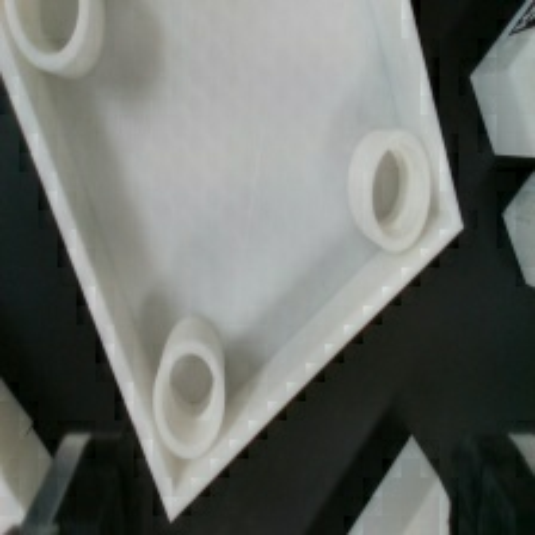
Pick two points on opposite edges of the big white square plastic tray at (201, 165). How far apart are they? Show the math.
True size ~ 17.0 cm
Edges: (75, 263), (438, 127)
Size in pixels = sqrt((438 - 75)**2 + (263 - 127)**2) = 388 px
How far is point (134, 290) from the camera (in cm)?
19.6
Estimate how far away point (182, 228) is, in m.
0.20
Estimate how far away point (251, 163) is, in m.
0.20
